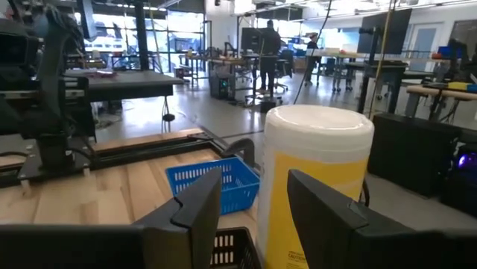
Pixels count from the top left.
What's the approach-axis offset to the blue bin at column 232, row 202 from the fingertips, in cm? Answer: around 26.4 cm
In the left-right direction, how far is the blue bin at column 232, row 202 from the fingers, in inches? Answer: left by 0.7 in
